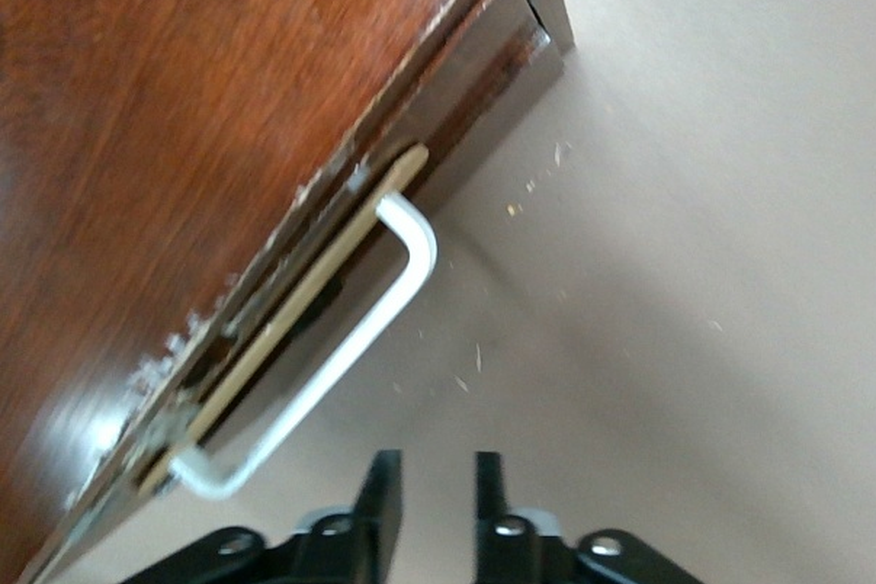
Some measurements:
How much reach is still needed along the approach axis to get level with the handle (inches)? 3.5
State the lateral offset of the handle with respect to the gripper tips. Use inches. left: 4.6
